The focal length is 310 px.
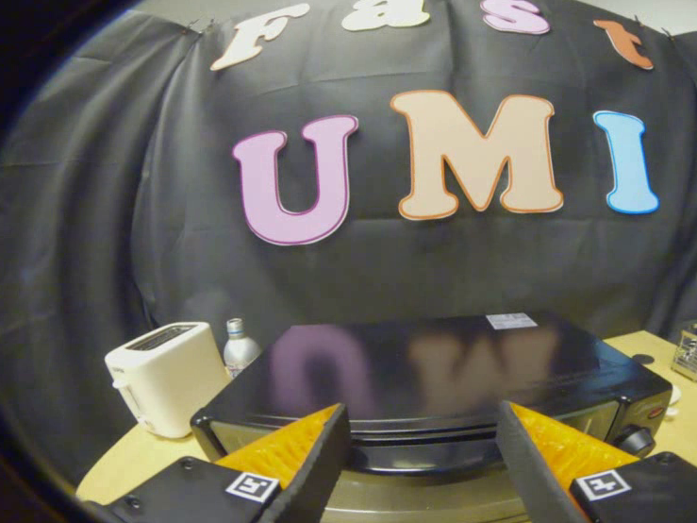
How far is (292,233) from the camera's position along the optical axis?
26.15 inches

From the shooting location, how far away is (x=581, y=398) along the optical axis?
131 millimetres

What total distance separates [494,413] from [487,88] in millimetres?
697

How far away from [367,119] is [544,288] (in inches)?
22.03

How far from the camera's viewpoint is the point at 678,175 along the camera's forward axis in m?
0.42

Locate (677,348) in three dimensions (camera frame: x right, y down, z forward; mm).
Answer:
(597, 178, 301)

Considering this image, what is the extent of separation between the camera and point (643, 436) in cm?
9.8

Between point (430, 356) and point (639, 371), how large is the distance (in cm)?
17.5

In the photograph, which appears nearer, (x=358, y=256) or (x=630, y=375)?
(x=630, y=375)

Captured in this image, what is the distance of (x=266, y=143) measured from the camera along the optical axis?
662mm

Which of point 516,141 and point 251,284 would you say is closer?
point 516,141

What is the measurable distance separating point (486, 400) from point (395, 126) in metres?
0.60

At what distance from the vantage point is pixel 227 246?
70.7 centimetres

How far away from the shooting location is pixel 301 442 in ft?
0.34

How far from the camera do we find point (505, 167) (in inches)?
21.20

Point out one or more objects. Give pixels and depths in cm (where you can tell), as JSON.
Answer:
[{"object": "door", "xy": [426, 493]}, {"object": "small bottle", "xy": [239, 345], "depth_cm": 44.8}, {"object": "toaster oven", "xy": [435, 379], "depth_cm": 19.7}, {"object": "white toaster", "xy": [164, 379]}, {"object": "knob", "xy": [636, 440], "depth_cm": 10.0}]

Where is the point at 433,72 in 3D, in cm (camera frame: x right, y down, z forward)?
(14.7, -49.2, 55.2)
